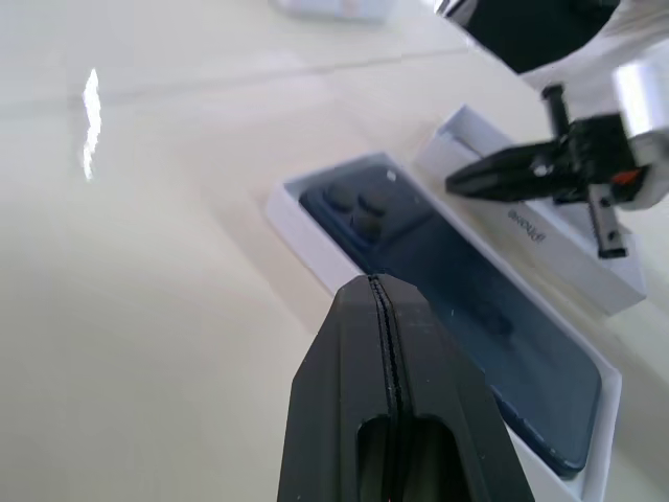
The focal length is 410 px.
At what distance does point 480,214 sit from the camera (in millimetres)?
295

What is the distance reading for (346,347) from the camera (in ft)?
0.217

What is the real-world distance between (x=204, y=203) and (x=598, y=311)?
0.268 m

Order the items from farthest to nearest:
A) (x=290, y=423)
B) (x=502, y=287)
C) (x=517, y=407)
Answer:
(x=502, y=287) > (x=517, y=407) > (x=290, y=423)

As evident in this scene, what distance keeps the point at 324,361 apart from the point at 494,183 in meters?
0.239

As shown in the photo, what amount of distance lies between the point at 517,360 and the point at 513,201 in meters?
0.132

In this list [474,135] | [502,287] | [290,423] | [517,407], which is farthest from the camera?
[474,135]

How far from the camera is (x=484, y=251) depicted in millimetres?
224

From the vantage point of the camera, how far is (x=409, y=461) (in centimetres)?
6.2

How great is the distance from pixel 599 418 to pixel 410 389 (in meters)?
0.171

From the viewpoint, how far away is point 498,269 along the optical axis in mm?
220

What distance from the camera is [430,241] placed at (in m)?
0.207

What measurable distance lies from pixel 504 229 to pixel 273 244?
18.1cm

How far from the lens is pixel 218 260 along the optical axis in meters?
0.171

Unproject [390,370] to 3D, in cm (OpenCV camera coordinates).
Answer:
(0.8, 1.8, 6.4)

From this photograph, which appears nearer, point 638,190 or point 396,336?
point 396,336

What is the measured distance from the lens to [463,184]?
286 millimetres

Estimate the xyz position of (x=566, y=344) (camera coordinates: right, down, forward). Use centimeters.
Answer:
(11.4, 4.5, 20.4)

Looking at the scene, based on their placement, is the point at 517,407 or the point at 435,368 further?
the point at 517,407

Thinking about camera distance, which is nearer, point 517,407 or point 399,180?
point 517,407

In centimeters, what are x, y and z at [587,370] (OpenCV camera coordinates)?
(12.2, 5.7, 19.9)

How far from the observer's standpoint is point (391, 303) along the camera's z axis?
7.9 centimetres

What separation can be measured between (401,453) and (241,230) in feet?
0.468
